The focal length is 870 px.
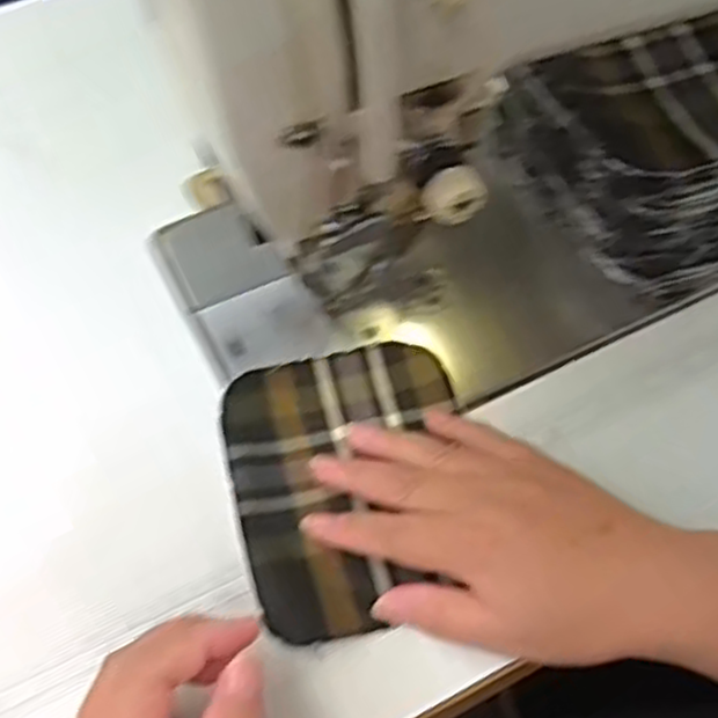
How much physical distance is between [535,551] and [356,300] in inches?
7.03

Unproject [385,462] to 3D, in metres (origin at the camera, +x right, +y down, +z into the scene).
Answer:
(0.012, 0.048, 0.401)

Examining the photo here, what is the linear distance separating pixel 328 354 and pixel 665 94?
21.7cm

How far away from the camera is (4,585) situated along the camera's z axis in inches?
16.10

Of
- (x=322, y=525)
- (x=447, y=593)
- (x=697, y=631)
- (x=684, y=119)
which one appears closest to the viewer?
(x=697, y=631)

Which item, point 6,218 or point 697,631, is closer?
point 697,631

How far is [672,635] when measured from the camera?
1.050ft

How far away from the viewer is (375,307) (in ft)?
1.525

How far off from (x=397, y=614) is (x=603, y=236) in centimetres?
21.3

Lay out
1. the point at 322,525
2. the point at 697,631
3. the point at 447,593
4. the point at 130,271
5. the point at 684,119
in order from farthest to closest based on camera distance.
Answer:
1. the point at 130,271
2. the point at 684,119
3. the point at 322,525
4. the point at 447,593
5. the point at 697,631

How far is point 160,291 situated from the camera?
0.483m

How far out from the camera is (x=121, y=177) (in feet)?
1.681

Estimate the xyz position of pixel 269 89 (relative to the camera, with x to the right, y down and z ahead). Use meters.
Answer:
(-0.029, -0.089, 0.307)

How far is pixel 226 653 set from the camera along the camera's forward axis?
1.049 feet

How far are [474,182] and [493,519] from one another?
13.4 cm

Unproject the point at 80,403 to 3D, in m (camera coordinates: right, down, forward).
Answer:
(-0.140, 0.024, 0.459)

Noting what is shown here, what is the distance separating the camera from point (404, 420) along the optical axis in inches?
16.80

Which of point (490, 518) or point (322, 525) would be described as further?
point (322, 525)

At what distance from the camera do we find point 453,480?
378mm

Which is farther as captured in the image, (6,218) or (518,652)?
(6,218)

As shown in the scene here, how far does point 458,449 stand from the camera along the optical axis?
1.301ft

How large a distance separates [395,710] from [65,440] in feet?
0.704

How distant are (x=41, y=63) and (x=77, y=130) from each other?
0.063 m
